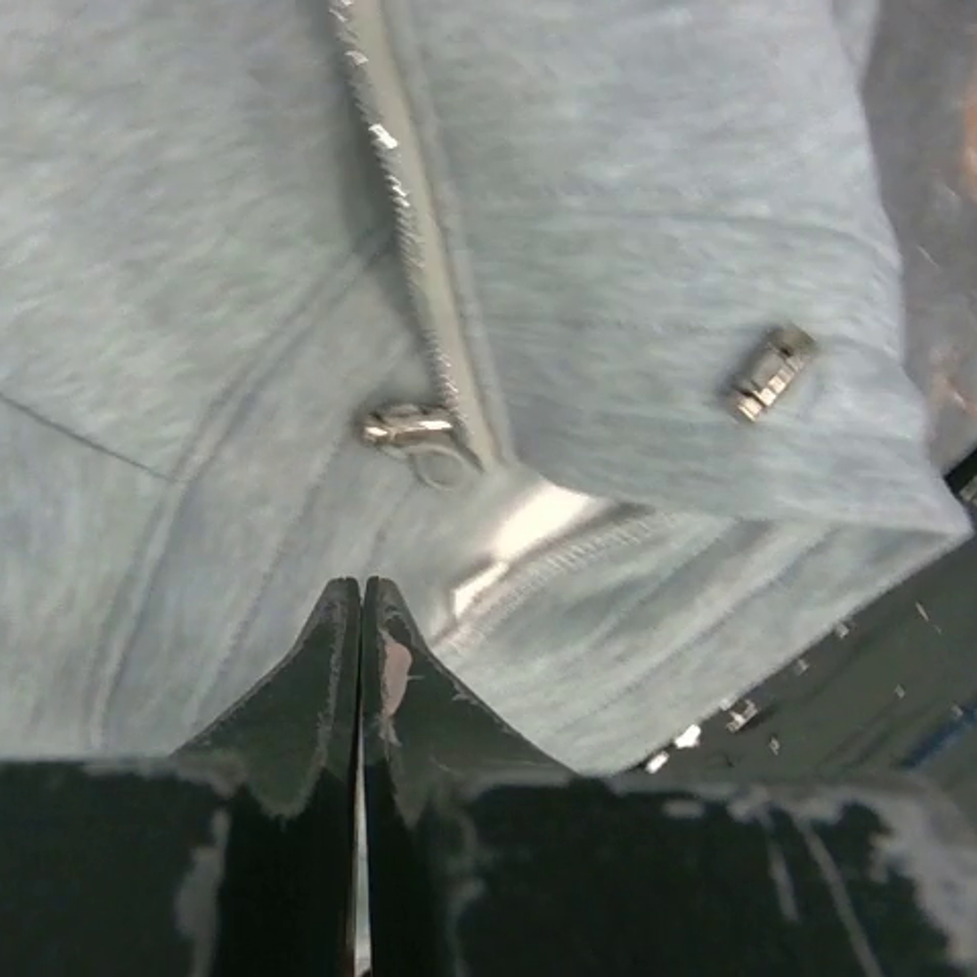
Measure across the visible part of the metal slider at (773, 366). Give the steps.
True size ≈ 2.3 cm
Edge pixels: (736, 414), (803, 330)
Size in pixels = √((803 - 736)² + (414 - 330)²) = 107 px
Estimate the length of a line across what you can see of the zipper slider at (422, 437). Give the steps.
True size ≈ 2.9 cm
Edge pixels: (381, 409), (475, 473)
Size in pixels = √((475 - 381)² + (473 - 409)²) = 114 px
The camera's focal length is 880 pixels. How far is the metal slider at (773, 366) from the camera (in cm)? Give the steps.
Depth = focal length · true size / size in pixels = 880 · 2.3 / 107 = 18.9 cm
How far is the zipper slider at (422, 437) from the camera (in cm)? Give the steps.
Depth = focal length · true size / size in pixels = 880 · 2.9 / 114 = 22.4 cm
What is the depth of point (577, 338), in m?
0.198
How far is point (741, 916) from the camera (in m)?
0.030
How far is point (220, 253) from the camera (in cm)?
21.6
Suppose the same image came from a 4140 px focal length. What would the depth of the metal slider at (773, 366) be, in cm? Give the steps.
Depth = focal length · true size / size in pixels = 4140 · 2.3 / 107 = 89.0 cm
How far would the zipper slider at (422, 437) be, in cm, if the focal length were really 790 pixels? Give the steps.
Depth = focal length · true size / size in pixels = 790 · 2.9 / 114 = 20.1 cm
